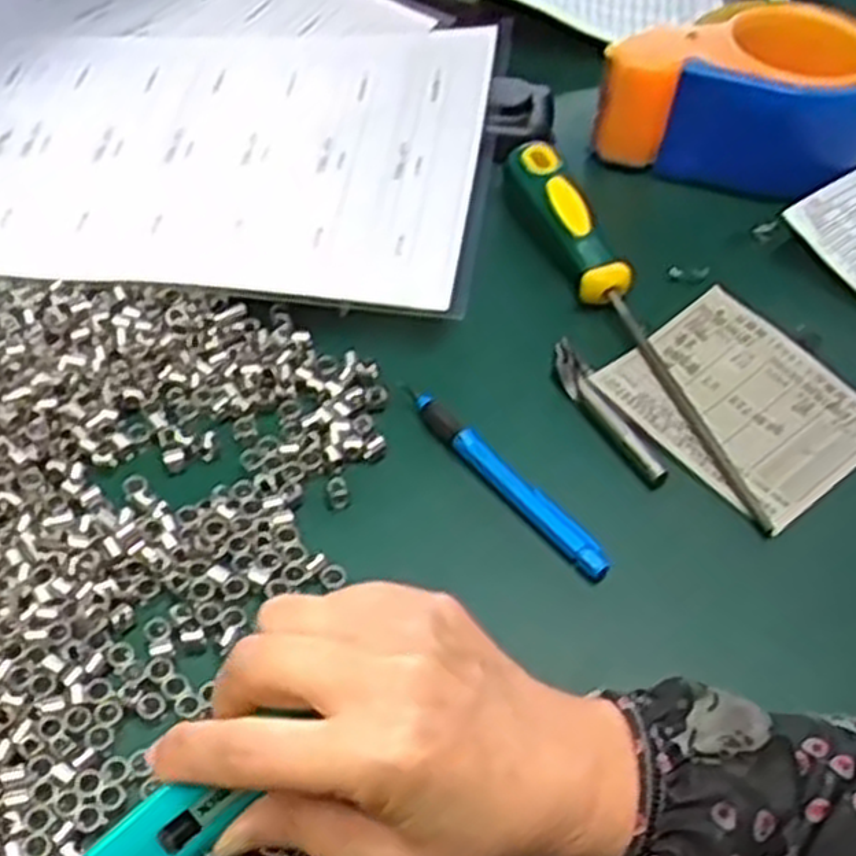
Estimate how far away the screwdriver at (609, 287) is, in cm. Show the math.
Edge pixels: (518, 147), (763, 535)
Physical size across the view ≈ 21.3 cm
Apparent size = √((763 - 518)² + (535 - 147)²) = 459 px
Focal length ≈ 1040 px
Depth = focal length × physical size / apparent size = 1040 × 21.3 / 459 = 48.3 cm
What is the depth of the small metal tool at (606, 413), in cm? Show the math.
Edge pixels: (553, 349), (661, 486)
Physical size across the view ≈ 7.8 cm
Apparent size = √((661 - 553)² + (486 - 349)²) = 174 px
Depth = focal length × physical size / apparent size = 1040 × 7.8 / 174 = 46.6 cm
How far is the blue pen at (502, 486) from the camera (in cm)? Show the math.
Edge pixels: (414, 394), (606, 574)
Physical size across the view ≈ 11.2 cm
Apparent size = √((606 - 414)² + (574 - 394)²) = 263 px
Depth = focal length × physical size / apparent size = 1040 × 11.2 / 263 = 44.3 cm
